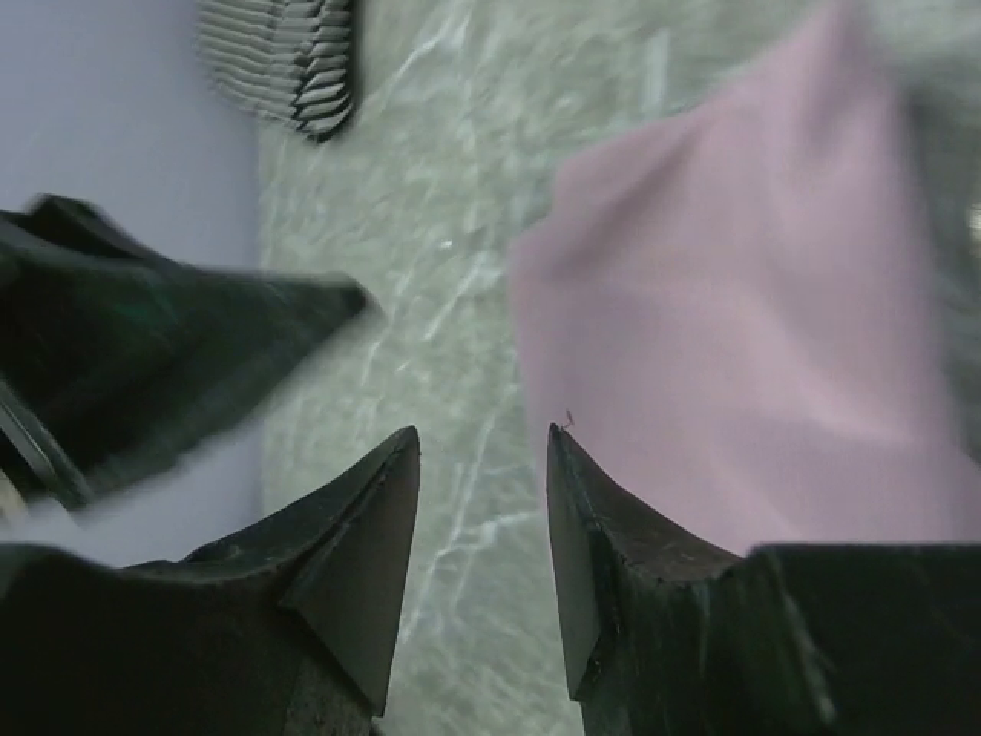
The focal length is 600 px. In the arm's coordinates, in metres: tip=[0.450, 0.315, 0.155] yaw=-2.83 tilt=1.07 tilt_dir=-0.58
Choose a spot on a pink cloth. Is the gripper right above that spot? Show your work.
Pink cloth: pixel (721, 284)
Going straight down, the gripper lands at: (756, 383)
Gap right in the image ~ -0.014 m
Gap up in the image ~ 0.039 m
Image right, in the arm's axes = (cos(yaw), sin(yaw)) = (cos(-2.83), sin(-2.83)) = (-0.952, -0.307)
Image up, in the arm's axes = (-sin(yaw), cos(yaw)) = (0.307, -0.952)
Move = gap right * image right + gap up * image up = -0.014 * (-0.952, -0.307) + 0.039 * (0.307, -0.952) = (0.025, -0.033) m
New position = tip + move = (0.450, 0.315) + (0.025, -0.033) = (0.475, 0.282) m
Distance to move = sqrt(0.025**2 + (-0.033)**2) = 0.041 m
Lined up (within 0.02 m)? 0.041 >= 0.02, so no
